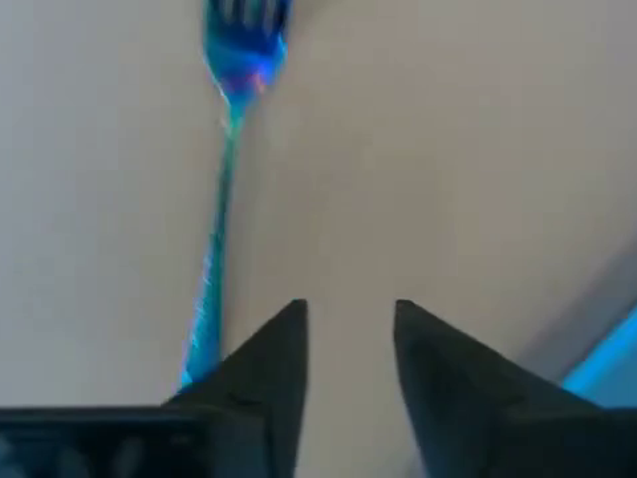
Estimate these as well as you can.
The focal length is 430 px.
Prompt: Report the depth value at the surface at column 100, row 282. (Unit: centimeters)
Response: 13.9 centimeters

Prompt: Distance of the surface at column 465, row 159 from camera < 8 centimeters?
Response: no

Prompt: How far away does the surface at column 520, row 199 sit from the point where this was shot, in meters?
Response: 0.159 meters

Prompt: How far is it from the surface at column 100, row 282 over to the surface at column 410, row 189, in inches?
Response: 4.3 inches

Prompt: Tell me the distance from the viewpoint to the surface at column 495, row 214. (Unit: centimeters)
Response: 15.9 centimeters

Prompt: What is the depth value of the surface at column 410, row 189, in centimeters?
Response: 15.0 centimeters

